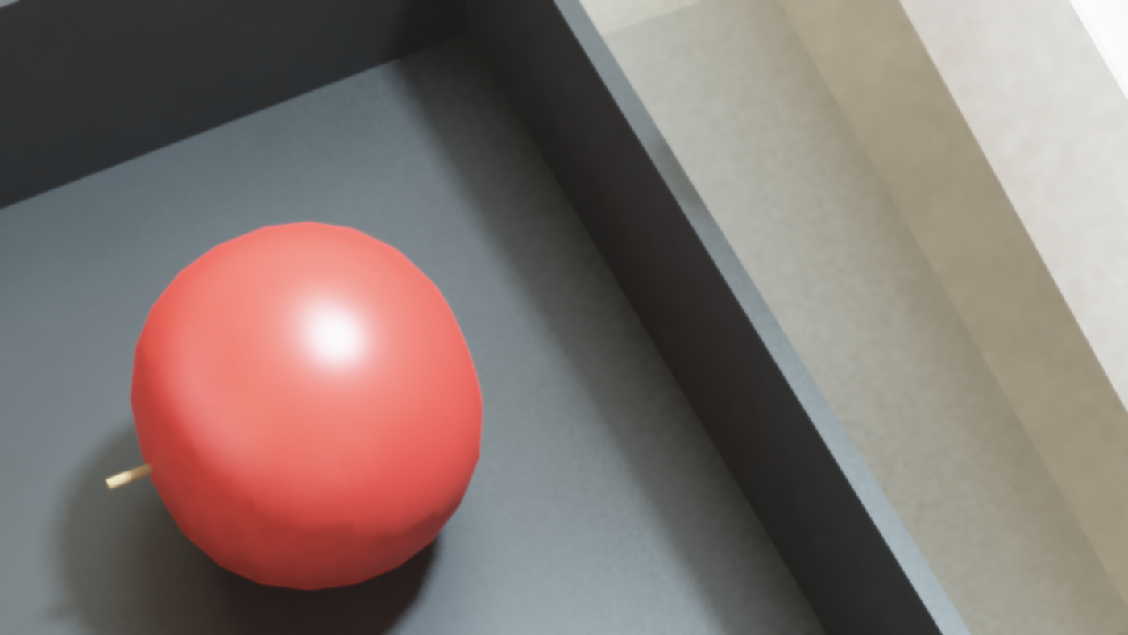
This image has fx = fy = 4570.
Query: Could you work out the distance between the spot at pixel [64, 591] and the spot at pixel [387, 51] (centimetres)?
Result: Approximately 17.0 cm
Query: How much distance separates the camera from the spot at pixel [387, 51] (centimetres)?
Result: Approximately 113.3 cm
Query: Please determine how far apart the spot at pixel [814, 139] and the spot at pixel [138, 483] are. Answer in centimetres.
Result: Approximately 18.9 cm
